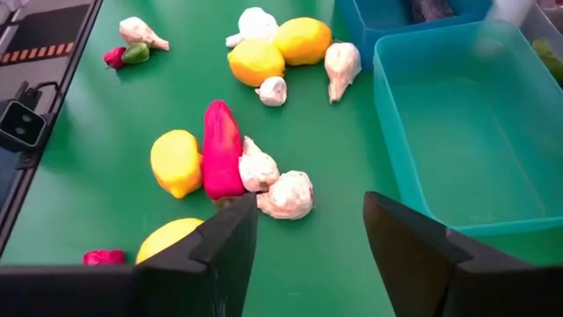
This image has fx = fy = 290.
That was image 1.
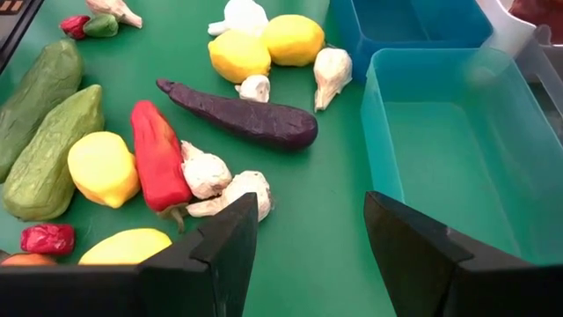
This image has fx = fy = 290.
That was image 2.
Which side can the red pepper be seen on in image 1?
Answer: left
